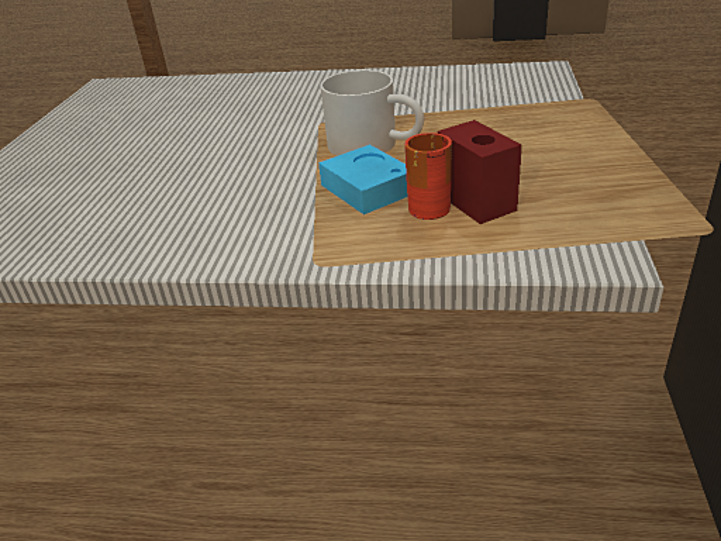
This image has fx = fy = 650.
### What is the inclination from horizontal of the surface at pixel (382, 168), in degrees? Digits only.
6

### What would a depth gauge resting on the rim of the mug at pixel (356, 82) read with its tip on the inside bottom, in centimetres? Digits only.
7

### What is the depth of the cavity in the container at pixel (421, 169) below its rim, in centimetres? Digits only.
7

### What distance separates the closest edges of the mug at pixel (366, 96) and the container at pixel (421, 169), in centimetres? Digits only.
10

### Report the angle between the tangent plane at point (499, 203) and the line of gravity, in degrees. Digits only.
0

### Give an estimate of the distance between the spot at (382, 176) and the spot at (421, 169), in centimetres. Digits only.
6

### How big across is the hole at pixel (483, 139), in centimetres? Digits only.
2

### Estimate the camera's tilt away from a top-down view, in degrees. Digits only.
55

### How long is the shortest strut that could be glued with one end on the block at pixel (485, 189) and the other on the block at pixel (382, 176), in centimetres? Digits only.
2

